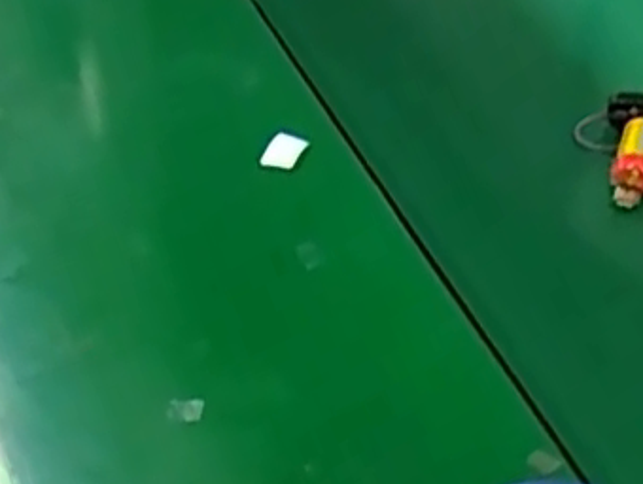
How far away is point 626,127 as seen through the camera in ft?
1.528

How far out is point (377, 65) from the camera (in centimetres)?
58.4

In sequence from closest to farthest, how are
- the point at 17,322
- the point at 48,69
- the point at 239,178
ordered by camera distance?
the point at 17,322
the point at 239,178
the point at 48,69

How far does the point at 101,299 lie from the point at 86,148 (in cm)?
8.6

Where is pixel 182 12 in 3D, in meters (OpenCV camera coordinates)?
(-0.071, -0.117, 0.567)

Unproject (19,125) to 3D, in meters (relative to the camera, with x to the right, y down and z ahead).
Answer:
(-0.136, -0.052, 0.501)

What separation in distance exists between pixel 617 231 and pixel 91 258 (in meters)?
0.215

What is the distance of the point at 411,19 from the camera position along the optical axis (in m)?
0.584

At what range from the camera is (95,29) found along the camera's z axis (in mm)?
552

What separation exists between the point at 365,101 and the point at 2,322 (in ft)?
0.772

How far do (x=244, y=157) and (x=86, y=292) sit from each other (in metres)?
0.093

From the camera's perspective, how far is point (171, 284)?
1.473 feet

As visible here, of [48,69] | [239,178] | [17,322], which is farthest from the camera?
[48,69]

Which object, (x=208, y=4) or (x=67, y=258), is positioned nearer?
(x=67, y=258)

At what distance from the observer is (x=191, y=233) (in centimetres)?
46.0

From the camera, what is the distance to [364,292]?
45.1 cm

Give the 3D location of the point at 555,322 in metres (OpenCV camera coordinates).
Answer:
(0.099, 0.034, 0.476)

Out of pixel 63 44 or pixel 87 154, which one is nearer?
pixel 87 154

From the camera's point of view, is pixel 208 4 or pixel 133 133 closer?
pixel 133 133

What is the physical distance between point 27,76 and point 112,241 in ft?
0.380

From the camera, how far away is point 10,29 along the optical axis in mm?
545

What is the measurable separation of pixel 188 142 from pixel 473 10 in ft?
0.553

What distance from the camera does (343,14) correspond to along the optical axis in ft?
1.953
